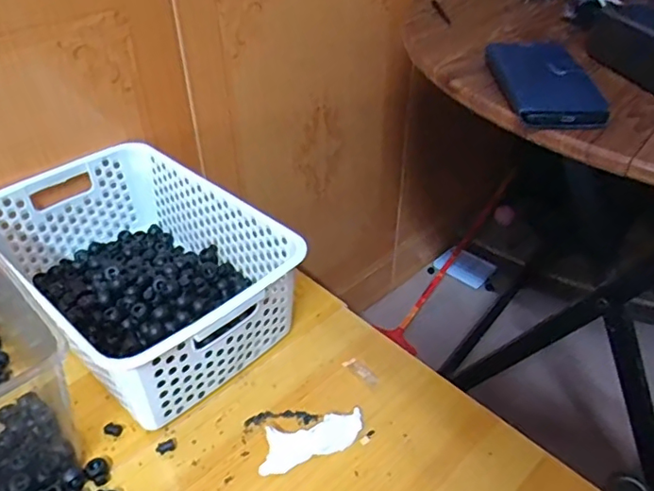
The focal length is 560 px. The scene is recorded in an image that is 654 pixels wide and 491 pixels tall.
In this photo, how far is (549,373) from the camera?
119.6 centimetres

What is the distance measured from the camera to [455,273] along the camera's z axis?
1.421 metres

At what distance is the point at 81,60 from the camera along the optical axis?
0.603 m

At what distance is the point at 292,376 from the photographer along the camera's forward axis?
54.9 centimetres

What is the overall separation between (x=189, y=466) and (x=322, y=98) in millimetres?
567

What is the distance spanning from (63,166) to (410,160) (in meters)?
0.947

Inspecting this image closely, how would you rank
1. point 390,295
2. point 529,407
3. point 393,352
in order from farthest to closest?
1. point 390,295
2. point 529,407
3. point 393,352

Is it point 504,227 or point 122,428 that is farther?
point 504,227

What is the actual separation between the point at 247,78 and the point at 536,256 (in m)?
0.987

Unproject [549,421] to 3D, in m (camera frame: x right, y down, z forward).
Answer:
(0.459, 0.363, 1.142)

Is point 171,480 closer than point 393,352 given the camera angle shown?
Yes

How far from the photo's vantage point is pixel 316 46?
2.639 ft

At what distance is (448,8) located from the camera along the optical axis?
0.714 meters

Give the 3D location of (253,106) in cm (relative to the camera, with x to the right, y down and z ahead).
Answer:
(-10.1, -19.1, 77.4)

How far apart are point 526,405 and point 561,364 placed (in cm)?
13.0

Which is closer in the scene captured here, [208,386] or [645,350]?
[208,386]

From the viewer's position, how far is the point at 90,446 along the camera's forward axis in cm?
49.0

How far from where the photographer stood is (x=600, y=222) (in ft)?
4.022

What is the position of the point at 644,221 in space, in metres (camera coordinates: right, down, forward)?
(0.662, -0.050, 1.150)

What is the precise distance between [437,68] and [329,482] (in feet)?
1.337

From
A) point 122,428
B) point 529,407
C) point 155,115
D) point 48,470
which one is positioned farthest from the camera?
point 529,407

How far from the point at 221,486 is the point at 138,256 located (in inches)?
11.63

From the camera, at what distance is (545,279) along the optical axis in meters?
1.364
